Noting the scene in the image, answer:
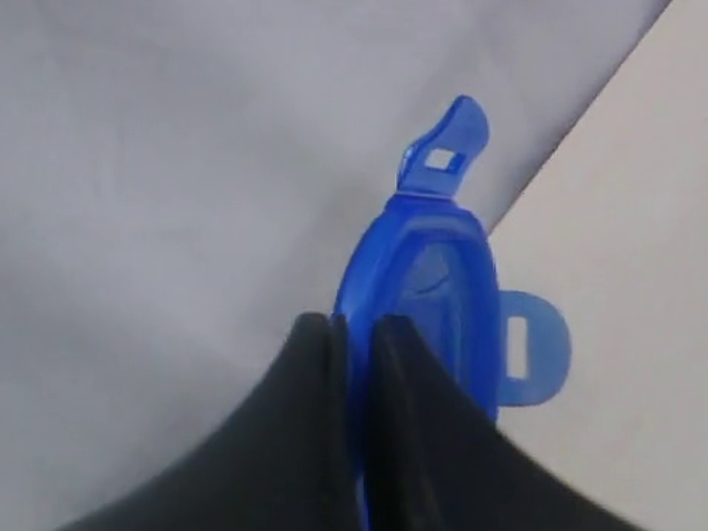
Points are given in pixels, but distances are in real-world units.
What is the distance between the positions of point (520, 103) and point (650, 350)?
20.9 centimetres

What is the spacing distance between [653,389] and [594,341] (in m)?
0.047

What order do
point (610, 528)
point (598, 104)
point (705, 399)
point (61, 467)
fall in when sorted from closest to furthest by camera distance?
1. point (610, 528)
2. point (705, 399)
3. point (61, 467)
4. point (598, 104)

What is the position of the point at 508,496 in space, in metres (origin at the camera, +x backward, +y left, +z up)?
(-0.070, -0.014, -0.021)

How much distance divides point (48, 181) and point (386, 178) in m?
0.207

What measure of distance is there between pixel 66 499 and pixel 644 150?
1.374 feet

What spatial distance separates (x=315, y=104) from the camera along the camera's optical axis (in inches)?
17.38

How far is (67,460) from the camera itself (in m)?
0.438

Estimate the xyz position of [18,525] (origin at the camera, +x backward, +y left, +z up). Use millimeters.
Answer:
(-436, 190, -147)

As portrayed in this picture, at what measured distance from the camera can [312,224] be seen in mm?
467

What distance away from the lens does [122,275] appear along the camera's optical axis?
1.367 feet

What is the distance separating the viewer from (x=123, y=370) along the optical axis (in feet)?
1.432

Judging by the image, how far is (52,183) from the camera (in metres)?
0.384

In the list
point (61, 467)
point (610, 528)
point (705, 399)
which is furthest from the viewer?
point (61, 467)

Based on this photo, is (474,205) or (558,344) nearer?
(558,344)

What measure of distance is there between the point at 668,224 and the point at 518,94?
147 millimetres

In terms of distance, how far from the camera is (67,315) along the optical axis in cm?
40.9

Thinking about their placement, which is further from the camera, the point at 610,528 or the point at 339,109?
the point at 339,109

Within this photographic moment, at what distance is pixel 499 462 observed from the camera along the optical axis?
0.253 ft

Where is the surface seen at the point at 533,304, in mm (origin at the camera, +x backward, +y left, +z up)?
(-465, -114, -25)

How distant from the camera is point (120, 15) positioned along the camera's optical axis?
375 millimetres

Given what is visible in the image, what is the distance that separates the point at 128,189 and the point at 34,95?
0.067m

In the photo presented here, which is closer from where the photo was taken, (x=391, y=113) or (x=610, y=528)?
(x=610, y=528)
